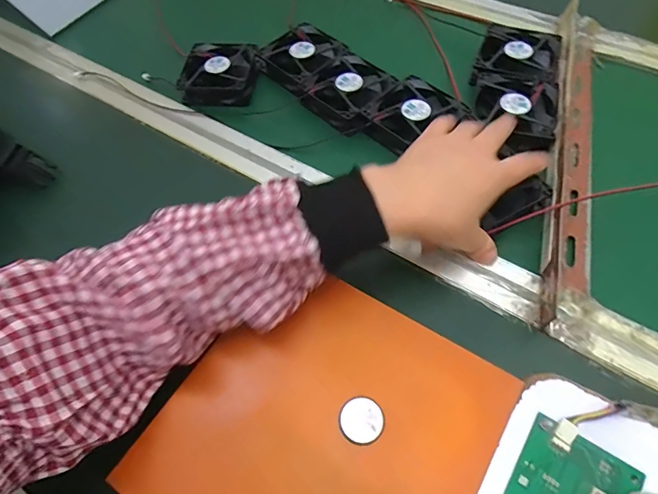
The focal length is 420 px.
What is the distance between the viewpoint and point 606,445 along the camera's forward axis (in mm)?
263

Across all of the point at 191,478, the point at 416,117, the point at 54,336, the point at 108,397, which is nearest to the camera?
the point at 54,336

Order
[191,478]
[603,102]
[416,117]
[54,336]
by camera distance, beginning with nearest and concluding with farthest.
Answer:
1. [54,336]
2. [191,478]
3. [416,117]
4. [603,102]

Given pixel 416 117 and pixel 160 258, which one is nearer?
pixel 160 258

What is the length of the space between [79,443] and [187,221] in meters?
0.134

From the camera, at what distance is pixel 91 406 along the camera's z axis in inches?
9.41

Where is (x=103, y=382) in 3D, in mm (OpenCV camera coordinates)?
(-130, 79, 244)

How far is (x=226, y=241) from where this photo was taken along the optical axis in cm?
25.7

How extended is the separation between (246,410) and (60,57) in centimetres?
56.4

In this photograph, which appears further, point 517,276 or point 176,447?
point 517,276

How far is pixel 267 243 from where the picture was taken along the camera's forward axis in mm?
260

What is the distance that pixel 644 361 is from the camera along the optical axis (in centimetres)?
30.5

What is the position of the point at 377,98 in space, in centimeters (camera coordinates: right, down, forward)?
(5.1, -15.5, 44.1)

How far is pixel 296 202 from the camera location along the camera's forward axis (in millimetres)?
265

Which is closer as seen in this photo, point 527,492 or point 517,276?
point 527,492

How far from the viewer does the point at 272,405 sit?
0.292 metres

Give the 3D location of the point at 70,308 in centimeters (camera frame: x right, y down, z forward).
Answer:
(-14.7, 3.5, 23.9)

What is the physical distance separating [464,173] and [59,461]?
0.299m

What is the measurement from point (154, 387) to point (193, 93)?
1.085 feet

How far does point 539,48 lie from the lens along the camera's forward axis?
45.7 centimetres

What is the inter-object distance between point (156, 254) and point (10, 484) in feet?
0.442

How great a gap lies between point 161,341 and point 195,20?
0.729 metres

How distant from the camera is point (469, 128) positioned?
34.1 centimetres
